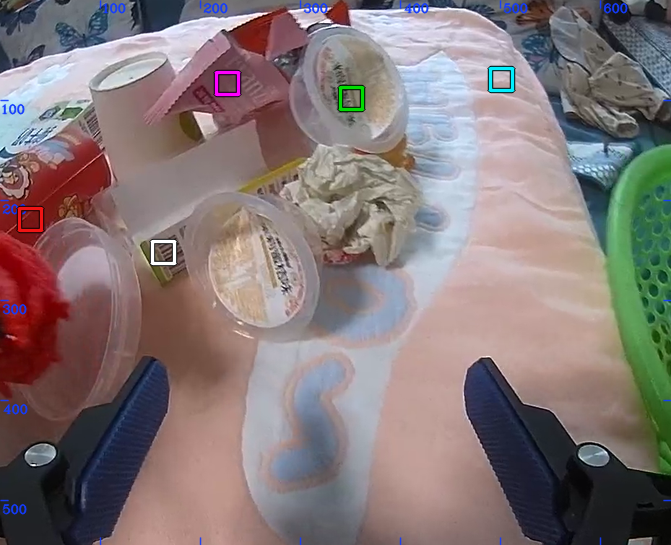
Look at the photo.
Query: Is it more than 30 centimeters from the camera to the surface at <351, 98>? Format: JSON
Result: {"result": false}
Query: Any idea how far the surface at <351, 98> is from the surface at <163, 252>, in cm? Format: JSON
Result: {"result_cm": 12}
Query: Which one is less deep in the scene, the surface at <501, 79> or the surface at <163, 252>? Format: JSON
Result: {"result": "surface at <163, 252>"}
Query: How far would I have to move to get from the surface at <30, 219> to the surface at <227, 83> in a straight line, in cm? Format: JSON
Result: {"result_cm": 13}
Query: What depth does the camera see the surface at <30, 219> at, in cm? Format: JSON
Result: {"result_cm": 21}
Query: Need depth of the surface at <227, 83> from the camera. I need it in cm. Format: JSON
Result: {"result_cm": 21}
